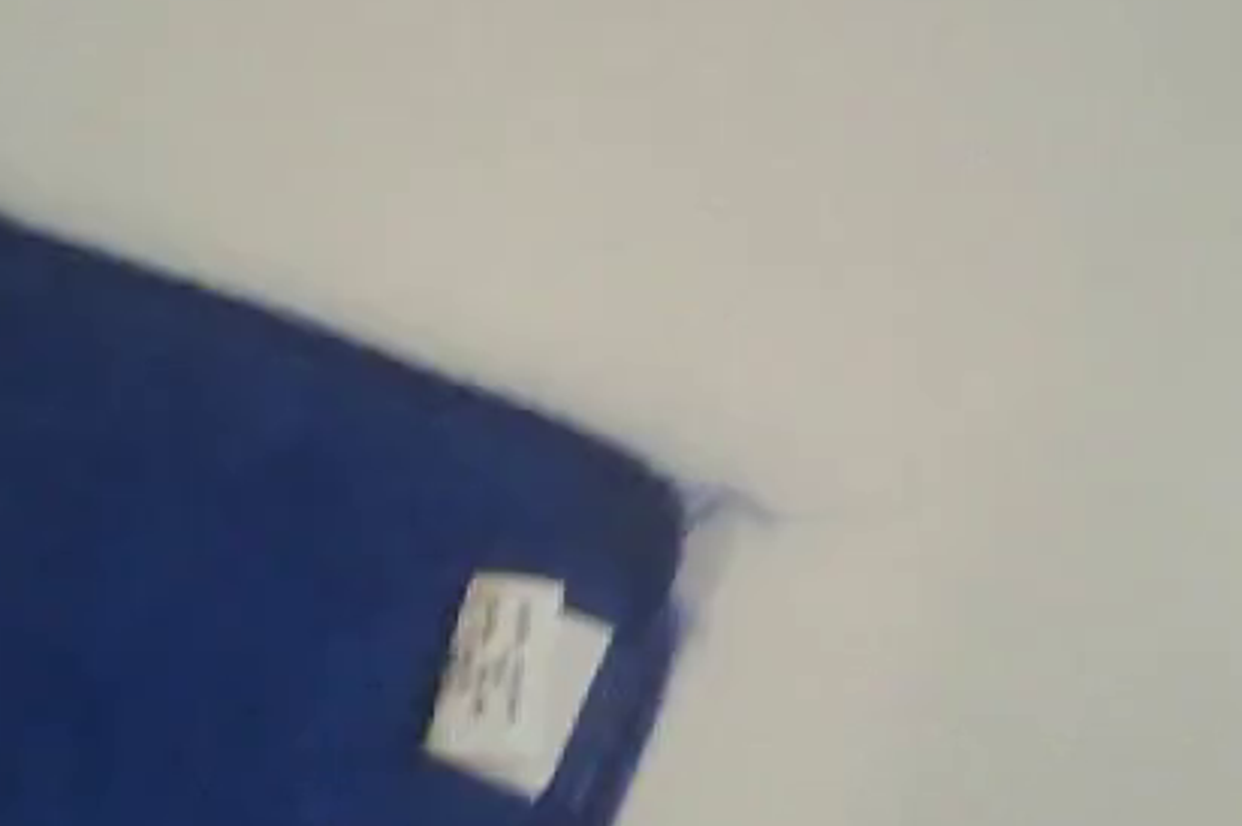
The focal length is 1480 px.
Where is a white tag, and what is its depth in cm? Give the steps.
Pixel: (520, 673)
Edges: (475, 774), (551, 584)
Size in pixels = sqrt((551 - 475)^2 + (774 - 584)^2) = 205 px
True size ≈ 2.9 cm
Depth = focal length * true size / size in pixels = 1480 * 2.9 / 205 = 20.9 cm
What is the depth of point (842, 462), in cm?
21.2
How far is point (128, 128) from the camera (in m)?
0.235
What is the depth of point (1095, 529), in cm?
20.7
